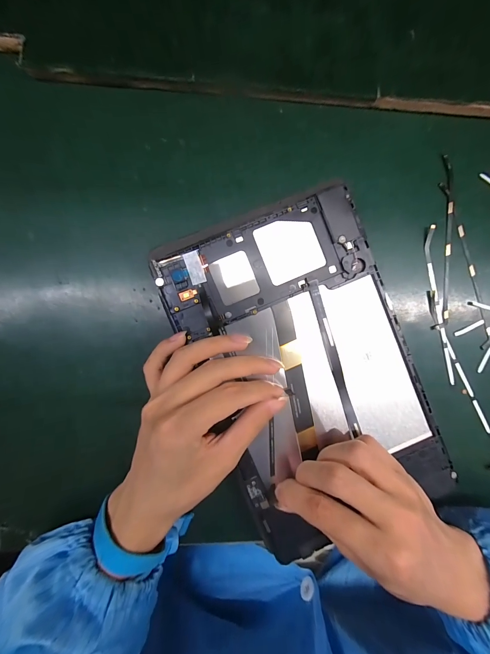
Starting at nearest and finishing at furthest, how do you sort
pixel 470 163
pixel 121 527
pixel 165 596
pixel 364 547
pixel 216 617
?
1. pixel 364 547
2. pixel 121 527
3. pixel 470 163
4. pixel 216 617
5. pixel 165 596

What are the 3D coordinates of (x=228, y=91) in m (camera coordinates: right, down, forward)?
(-0.012, -0.174, 0.201)

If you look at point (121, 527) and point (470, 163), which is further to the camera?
point (470, 163)

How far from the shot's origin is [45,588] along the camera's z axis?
16.6cm

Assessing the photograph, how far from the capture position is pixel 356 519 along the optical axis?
155 mm

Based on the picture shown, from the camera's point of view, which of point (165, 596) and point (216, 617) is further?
point (165, 596)

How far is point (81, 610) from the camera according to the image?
162 mm

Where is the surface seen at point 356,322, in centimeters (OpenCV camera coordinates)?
(8.1, -0.3, 19.8)

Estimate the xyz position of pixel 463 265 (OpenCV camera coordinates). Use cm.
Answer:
(18.2, -5.1, 22.8)

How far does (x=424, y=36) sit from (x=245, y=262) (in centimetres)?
23.2

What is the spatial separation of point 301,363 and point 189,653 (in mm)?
316

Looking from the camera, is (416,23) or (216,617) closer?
(416,23)

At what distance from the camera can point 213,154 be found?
0.688 feet

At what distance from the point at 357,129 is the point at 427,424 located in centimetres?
23.7

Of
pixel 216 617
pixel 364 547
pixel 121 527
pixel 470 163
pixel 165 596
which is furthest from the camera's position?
pixel 165 596

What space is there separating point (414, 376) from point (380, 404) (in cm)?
3.2

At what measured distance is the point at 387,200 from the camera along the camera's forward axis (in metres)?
0.224

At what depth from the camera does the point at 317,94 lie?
0.208 meters

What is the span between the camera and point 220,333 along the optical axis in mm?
190

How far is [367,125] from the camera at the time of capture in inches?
8.57

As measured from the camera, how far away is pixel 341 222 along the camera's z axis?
0.190m

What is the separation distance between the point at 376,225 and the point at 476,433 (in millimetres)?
198

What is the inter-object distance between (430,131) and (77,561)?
410 millimetres
